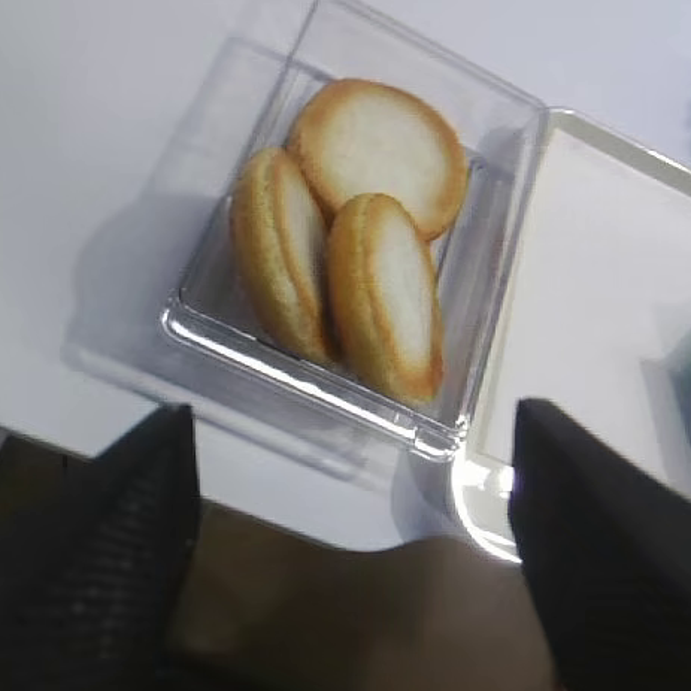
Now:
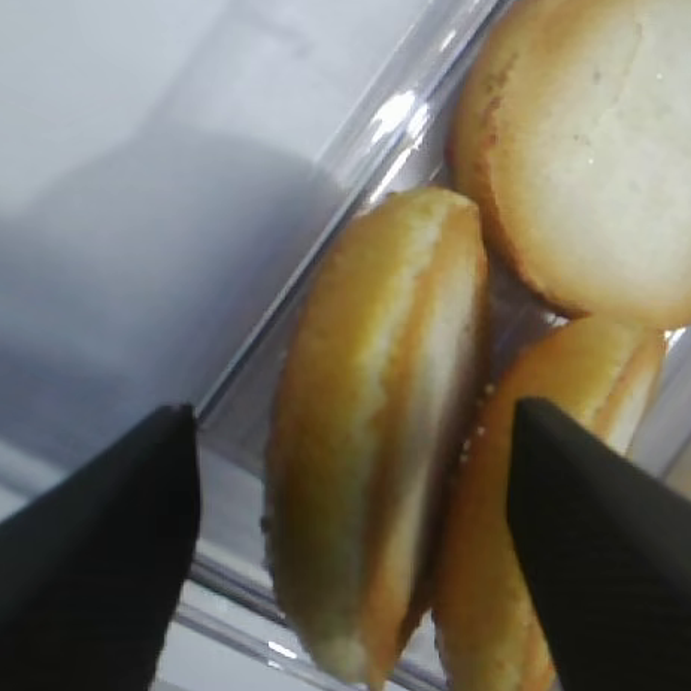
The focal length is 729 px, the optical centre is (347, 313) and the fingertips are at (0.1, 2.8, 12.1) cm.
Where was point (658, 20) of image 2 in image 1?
[361, 109]
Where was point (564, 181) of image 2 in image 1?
[344, 174]
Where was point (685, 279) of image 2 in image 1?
[424, 211]
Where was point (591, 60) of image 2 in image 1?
[336, 126]
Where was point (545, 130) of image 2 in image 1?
[325, 154]
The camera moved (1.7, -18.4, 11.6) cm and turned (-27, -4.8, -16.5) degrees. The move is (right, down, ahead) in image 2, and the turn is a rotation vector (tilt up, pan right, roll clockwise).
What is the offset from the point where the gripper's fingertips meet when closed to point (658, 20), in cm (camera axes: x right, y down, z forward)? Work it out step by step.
Same point in image 1: (361, 109)
Lens distortion: small
Without the rotation = (361, 109) rotated by (27, 4.8, 16.5) degrees = (573, -328)
Shift in y = -328 - 20 = -348 px
Pixels from centre = -328 - 313 = -641 px
Depth = (focal length * move down - pixels from centre * move ahead) / shift = (729 * (-18.4) - (-641) * 11.6) / (-348) = (-13413.6 - (-7435.6)) / (-348) = -5978 / (-348) = 17.2 cm
Right of the camera = (x - centre x) * depth / focal length = (658 - 347) * 17.2 / 729 = 7.3 cm
Down from the camera = (y - centre y) * depth / focal length = (20 - 313) * 17.2 / 729 = -6.9 cm
From the fingertips = (right, down, depth) - fingertips = (7.3, -6.9, 17.2) - (0.1, 2.8, 12.1) = (7.2, -9.7, 5.1) cm
If I closed now, would that point be between the fingertips? no
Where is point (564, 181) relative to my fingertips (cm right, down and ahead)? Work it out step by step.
Same point in image 1: (344, 174)
Lens distortion: small
Without the rotation = (344, 174) rotated by (27, 4.8, 16.5) degrees = (520, -232)
Shift in y = -232 - 181 = -413 px
Pixels from centre = -232 - 313 = -545 px
Depth = (focal length * move down - pixels from centre * move ahead) / shift = (729 * (-18.4) - (-545) * 11.6) / (-413) = (-13413.6 - (-6322)) / (-413) = -7091.6 / (-413) = 17.2 cm
Right of the camera = (x - centre x) * depth / focal length = (564 - 347) * 17.2 / 729 = 5.1 cm
Down from the camera = (y - centre y) * depth / focal length = (181 - 313) * 17.2 / 729 = -3.1 cm
From the fingertips = (right, down, depth) - fingertips = (5.1, -3.1, 17.2) - (0.1, 2.8, 12.1) = (5.0, -5.9, 5.1) cm
If I closed now, would that point be between the fingertips? no
